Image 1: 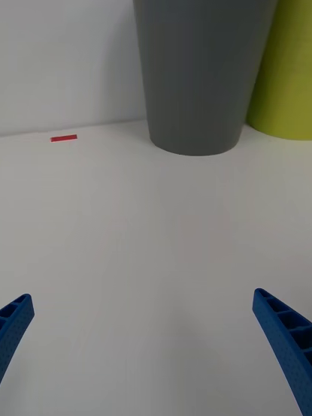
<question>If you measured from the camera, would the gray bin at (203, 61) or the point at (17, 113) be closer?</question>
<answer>gray bin at (203, 61)</answer>
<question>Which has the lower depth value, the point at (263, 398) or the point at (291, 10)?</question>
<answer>point at (263, 398)</answer>
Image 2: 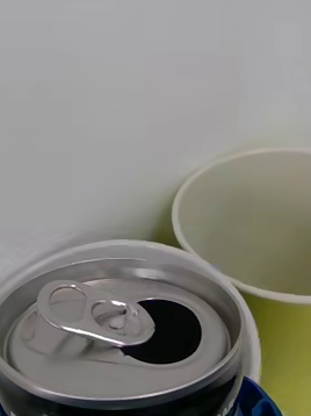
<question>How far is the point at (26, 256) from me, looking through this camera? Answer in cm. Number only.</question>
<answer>36.7</answer>
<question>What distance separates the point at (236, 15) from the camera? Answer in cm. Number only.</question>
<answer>41.4</answer>
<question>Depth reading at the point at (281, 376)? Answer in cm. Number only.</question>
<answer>40.9</answer>
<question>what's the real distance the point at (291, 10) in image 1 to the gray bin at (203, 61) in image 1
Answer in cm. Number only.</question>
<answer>15.9</answer>
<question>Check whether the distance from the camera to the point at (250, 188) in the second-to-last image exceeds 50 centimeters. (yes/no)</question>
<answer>no</answer>
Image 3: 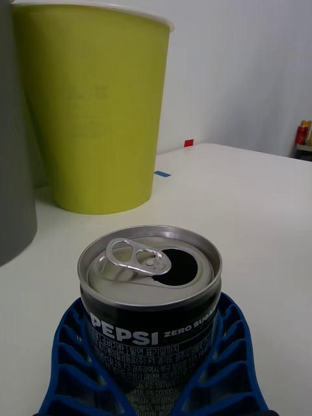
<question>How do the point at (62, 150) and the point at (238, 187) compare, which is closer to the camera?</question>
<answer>point at (62, 150)</answer>
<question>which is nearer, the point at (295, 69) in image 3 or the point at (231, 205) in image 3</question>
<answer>point at (231, 205) in image 3</answer>
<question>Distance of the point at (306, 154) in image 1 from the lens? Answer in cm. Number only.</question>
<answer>48.3</answer>
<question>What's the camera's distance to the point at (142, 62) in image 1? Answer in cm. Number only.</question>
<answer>44.1</answer>
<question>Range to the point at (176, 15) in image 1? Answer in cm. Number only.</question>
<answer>35.3</answer>
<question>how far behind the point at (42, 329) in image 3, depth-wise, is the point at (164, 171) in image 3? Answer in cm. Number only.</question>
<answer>34.6</answer>
